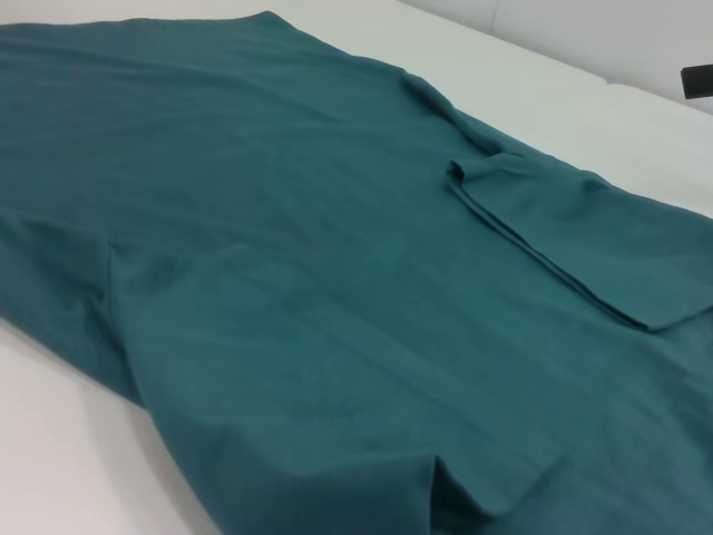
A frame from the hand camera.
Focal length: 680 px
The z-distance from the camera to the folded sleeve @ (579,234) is 45.0 centimetres.
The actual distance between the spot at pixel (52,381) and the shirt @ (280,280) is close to 12.0 centimetres.
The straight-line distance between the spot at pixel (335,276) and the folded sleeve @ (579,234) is 18.5 centimetres.
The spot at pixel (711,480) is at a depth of 28.2 centimetres.
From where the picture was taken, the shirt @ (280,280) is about 34.9 centimetres away.
